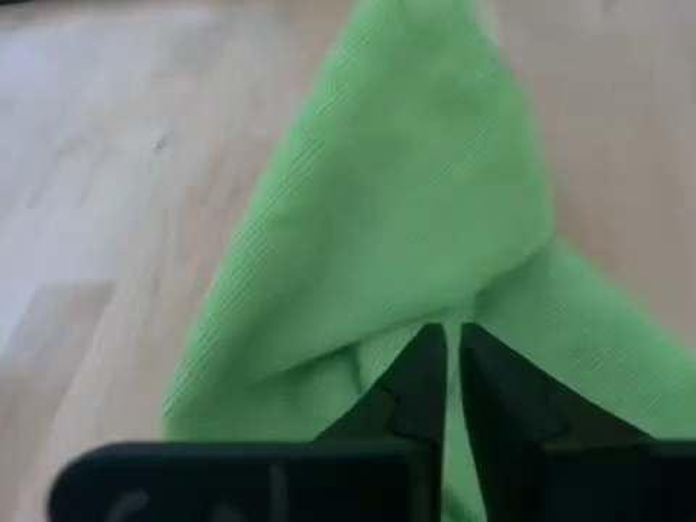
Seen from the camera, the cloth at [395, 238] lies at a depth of 15.3 centimeters.
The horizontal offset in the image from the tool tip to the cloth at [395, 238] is 1.5 centimeters left.
